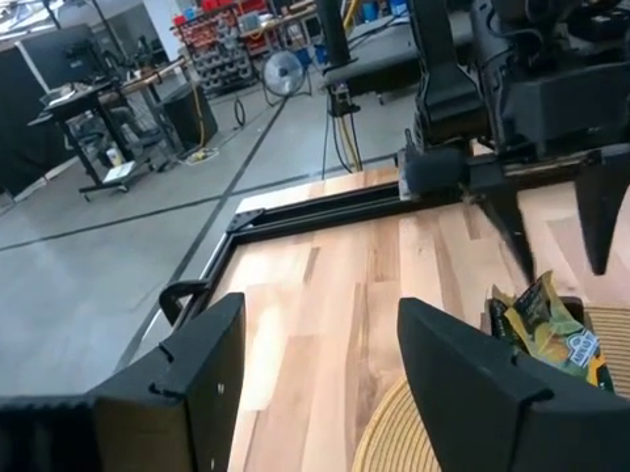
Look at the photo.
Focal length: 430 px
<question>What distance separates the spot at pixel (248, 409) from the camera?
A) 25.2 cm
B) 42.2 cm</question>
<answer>B</answer>
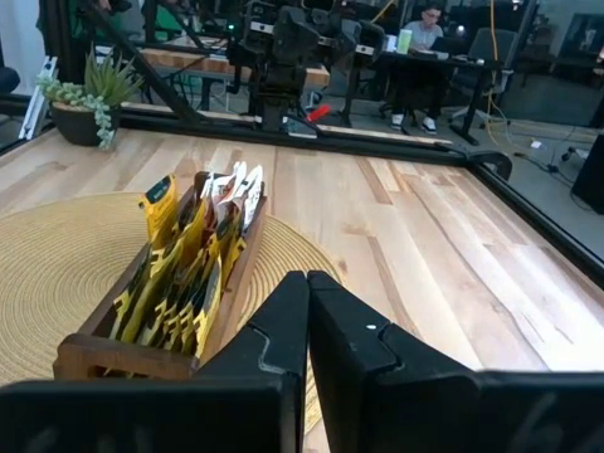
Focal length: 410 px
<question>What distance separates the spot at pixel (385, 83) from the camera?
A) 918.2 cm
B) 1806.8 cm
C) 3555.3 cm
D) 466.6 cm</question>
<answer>D</answer>
